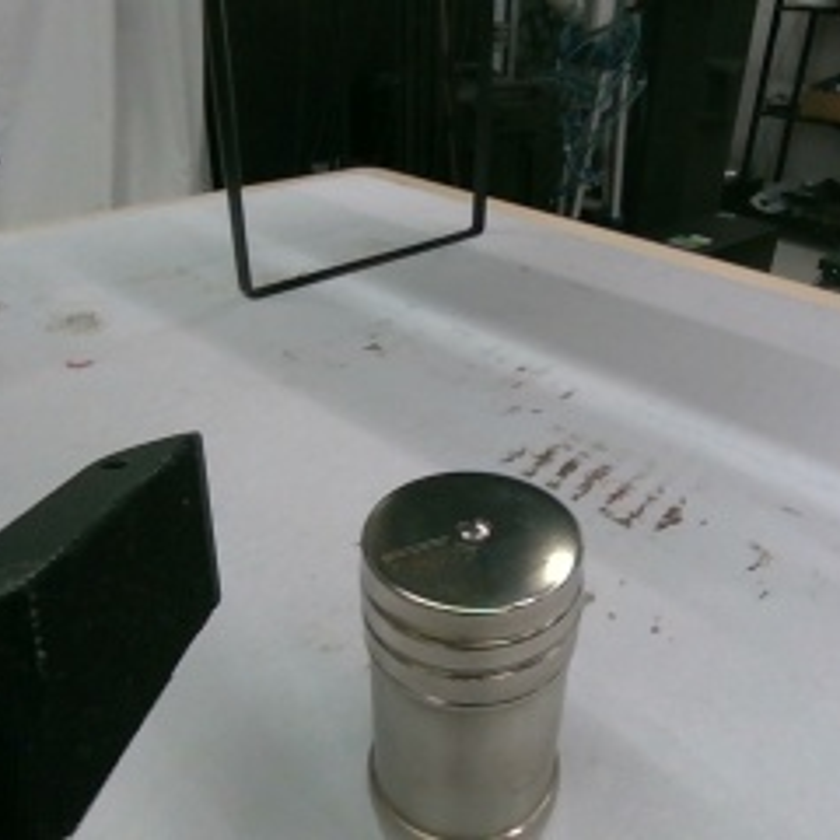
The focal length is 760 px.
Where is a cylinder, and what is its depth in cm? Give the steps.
Pixel: (470, 544)
Endpoints: (372, 656), (568, 656)
Span in pixels = 568 - 372 = 196 px
Physical span: about 3.5 cm
Distance = focal length * physical span / span in pixels = 760 * 3.5 / 196 = 13.6 cm
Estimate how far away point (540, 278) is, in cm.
48.9
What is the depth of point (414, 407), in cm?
33.5
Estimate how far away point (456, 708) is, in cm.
13.3
